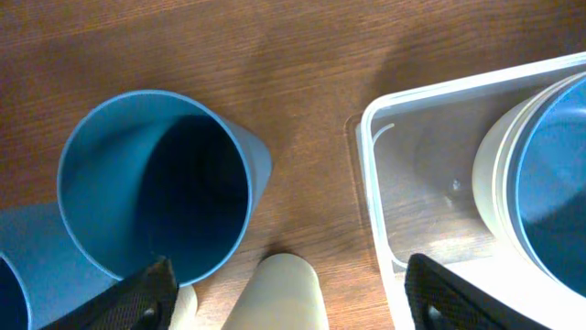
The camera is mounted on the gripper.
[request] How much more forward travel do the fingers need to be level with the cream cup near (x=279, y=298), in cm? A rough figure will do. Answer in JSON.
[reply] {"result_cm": 7}
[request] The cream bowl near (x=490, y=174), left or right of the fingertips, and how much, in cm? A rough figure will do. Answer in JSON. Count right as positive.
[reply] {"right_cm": 15}
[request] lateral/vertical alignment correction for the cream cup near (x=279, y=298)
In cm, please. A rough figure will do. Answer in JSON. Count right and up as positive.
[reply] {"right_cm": -1, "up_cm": -10}
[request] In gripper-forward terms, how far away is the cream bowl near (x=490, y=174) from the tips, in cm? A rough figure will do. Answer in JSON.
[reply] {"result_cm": 13}
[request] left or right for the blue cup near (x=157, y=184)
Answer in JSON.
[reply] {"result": "left"}
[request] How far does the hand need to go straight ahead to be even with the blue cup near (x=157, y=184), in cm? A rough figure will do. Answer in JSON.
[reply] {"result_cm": 12}
